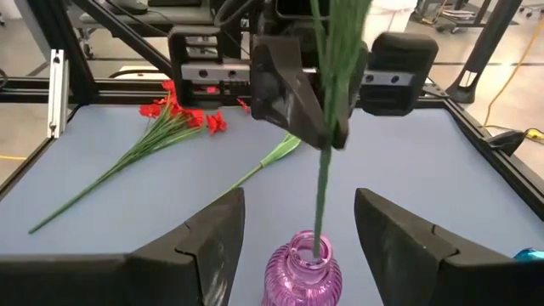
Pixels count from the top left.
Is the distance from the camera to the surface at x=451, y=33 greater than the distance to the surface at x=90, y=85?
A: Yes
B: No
A
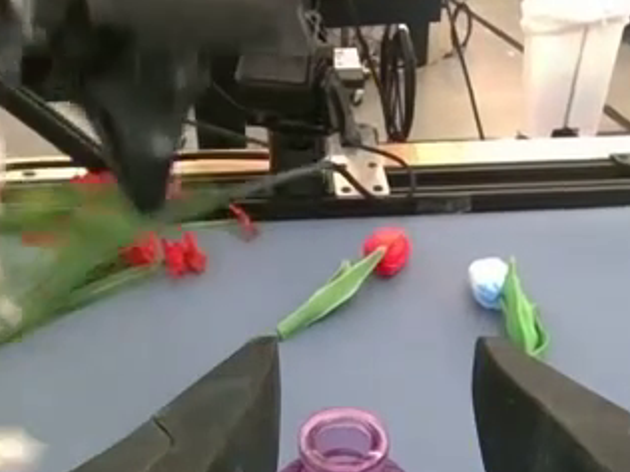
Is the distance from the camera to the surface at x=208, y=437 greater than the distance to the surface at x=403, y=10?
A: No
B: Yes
A
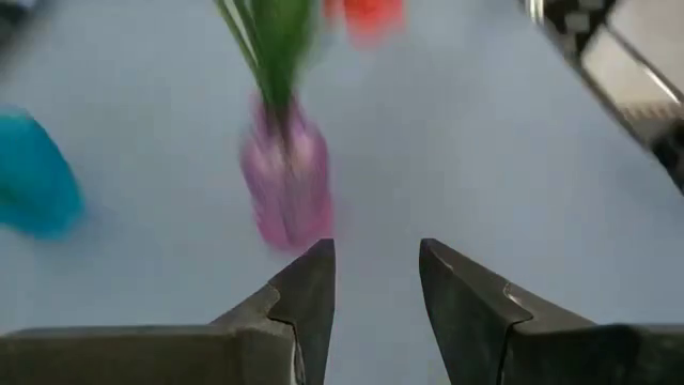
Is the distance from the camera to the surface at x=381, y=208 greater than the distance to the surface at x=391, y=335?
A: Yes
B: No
A
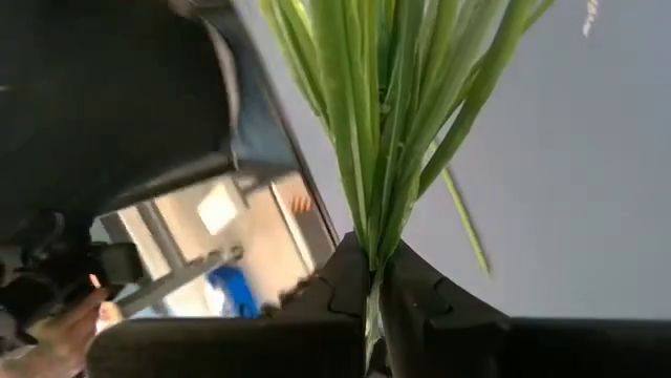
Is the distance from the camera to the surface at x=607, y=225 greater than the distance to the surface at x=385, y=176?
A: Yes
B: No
A
